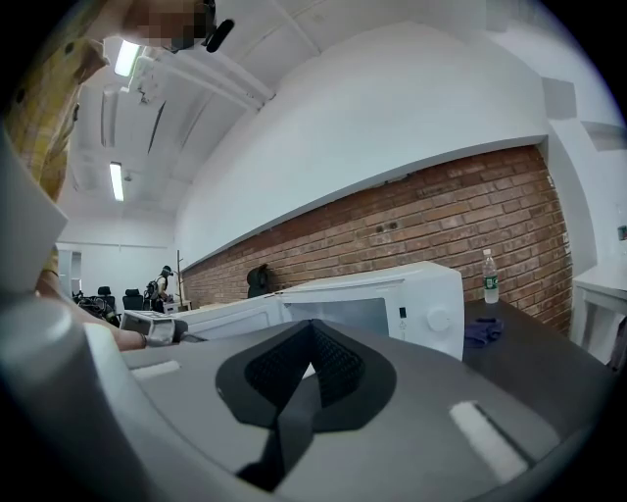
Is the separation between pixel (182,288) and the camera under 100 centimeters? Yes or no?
No
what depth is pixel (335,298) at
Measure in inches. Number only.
13.0
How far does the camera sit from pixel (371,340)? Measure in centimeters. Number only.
7.4
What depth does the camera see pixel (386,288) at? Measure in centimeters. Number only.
27.1
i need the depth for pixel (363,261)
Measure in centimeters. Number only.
76.6
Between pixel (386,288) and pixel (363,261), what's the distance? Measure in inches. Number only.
20.1
